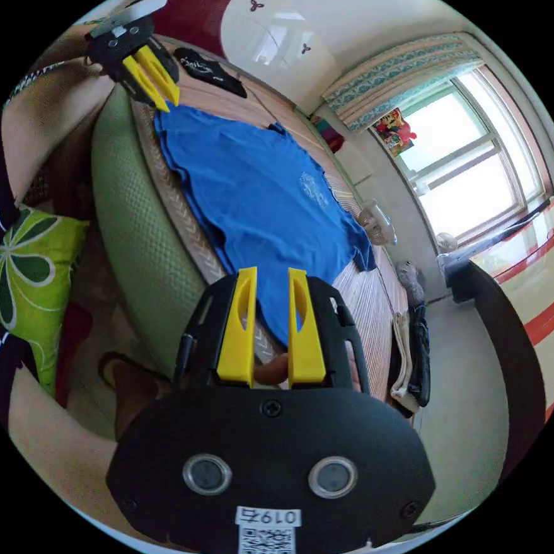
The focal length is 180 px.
Along the viewing axis, pixel (290,176) lies beyond pixel (151,256) by 34.4 cm.
The picture puts pixel (189,299) at a depth of 25.3 cm.
Given pixel (283,117) and pixel (406,400), the farther one from the lens is pixel (283,117).
Pixel (305,184) lies at roughly 66.5 cm from the camera.
Pixel (201,173) lies at roughly 31.7 cm from the camera.
Pixel (151,256) and pixel (305,184) sit about 63.4 cm from each other.
